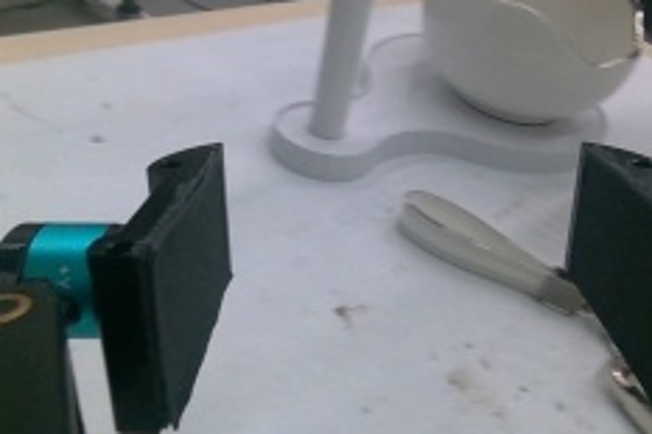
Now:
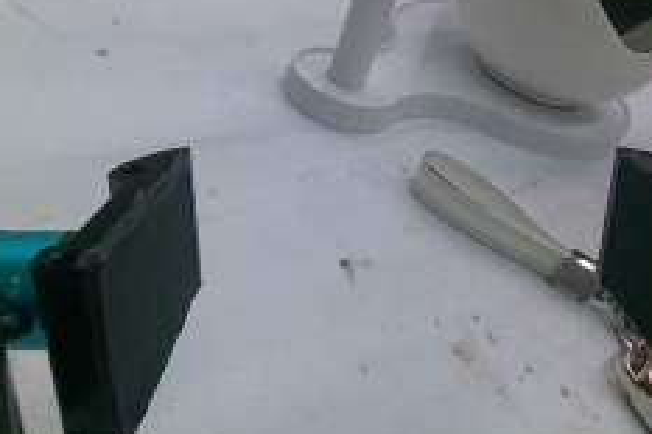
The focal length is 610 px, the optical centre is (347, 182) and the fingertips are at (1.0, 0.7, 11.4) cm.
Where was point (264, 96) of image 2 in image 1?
[251, 157]
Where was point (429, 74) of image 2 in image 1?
[406, 111]
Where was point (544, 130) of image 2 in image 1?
[521, 149]
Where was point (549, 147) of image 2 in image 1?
[529, 165]
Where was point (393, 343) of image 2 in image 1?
[392, 381]
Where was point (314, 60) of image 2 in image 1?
[294, 115]
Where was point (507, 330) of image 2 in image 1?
[500, 354]
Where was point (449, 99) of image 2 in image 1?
[427, 134]
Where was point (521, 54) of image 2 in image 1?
[490, 81]
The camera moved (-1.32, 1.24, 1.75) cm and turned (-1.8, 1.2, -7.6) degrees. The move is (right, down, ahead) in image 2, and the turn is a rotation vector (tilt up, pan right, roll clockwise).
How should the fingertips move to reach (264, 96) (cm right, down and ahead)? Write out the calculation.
Same point in image 1: (251, 157)
Lens distortion: small
Corrected for the turn = (251, 157) rotated by (1.8, -1.2, 7.6) degrees = (243, 124)
Parallax in y = 124 - 96 = 28 px
Pixels from centre = 124 - 182 = -58 px
Depth = (focal length · move down - pixels from centre · move ahead) / parallax = (610 · 1.24 - (-58) · 1.75) / 28 = (756.4 - (-101.5)) / 28 = 857.9 / 28 = 30.6 cm
Right of the camera = (x - centre x) · depth / focal length = (264 - 347) · 30.6 / 610 = -4.2 cm
Down from the camera = (y - centre y) · depth / focal length = (96 - 182) · 30.6 / 610 = -4.3 cm
From the fingertips = (right, down, depth) - fingertips = (-4.2, -4.3, 30.6) - (1.0, 0.7, 11.4) = (-5.2, -5.0, 19.2) cm
Between the fingers? no
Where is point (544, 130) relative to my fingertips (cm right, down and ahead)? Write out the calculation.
Same point in image 1: (521, 149)
Lens distortion: small
Corrected for the turn = (521, 149) rotated by (1.8, -1.2, 7.6) degrees = (512, 152)
Parallax in x = 512 - 544 = -32 px
Pixels from centre = 512 - 347 = 165 px
Depth = (focal length · move right - pixels from centre · move ahead) / parallax = (610 · (-1.32) - 165 · 1.75) / (-32) = (-805.2 - 288.75) / (-32) = -1093.95 / (-32) = 34.2 cm
Right of the camera = (x - centre x) · depth / focal length = (544 - 347) · 34.2 / 610 = 11.0 cm
Down from the camera = (y - centre y) · depth / focal length = (130 - 182) · 34.2 / 610 = -2.9 cm
From the fingertips = (right, down, depth) - fingertips = (11.0, -2.9, 34.2) - (1.0, 0.7, 11.4) = (10.0, -3.6, 22.8) cm
Between the fingers? no
